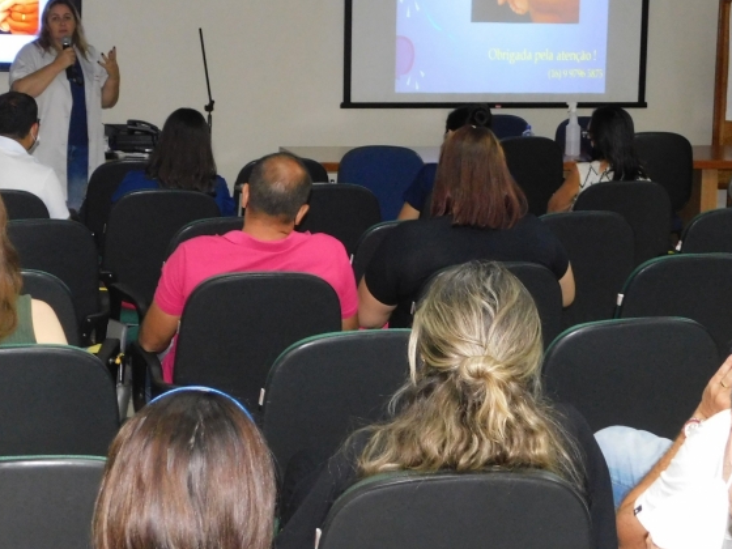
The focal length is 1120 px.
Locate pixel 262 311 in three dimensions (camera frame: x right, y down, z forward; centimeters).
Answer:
(-27, 10, 294)

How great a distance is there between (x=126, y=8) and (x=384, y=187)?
100 inches

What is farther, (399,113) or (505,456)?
(399,113)

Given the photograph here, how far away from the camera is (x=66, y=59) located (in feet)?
19.6

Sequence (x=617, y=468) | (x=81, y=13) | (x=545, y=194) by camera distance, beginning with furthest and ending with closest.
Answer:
1. (x=81, y=13)
2. (x=545, y=194)
3. (x=617, y=468)

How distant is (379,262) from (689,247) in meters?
1.44

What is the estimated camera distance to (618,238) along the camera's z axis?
13.3 feet

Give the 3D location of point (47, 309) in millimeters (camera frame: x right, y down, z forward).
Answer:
(-728, 79, 2583)

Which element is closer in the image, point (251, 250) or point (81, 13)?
point (251, 250)

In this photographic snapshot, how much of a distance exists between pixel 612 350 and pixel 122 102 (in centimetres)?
556

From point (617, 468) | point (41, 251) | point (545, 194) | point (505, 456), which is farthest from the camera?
point (545, 194)

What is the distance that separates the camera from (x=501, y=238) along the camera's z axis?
3.29 metres

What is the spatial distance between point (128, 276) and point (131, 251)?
0.11m

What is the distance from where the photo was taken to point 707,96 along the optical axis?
8.36 m

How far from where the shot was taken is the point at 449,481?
1.64m

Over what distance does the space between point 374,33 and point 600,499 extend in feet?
20.1

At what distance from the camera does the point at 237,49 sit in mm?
7556

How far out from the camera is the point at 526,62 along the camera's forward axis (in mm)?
7975

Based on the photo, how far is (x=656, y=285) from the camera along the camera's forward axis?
10.8ft

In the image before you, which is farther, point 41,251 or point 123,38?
point 123,38

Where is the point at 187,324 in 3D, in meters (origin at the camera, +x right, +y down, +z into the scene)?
(-0.46, 0.13, 2.94)

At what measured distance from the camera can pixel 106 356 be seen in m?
3.20

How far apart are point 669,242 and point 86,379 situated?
327 centimetres
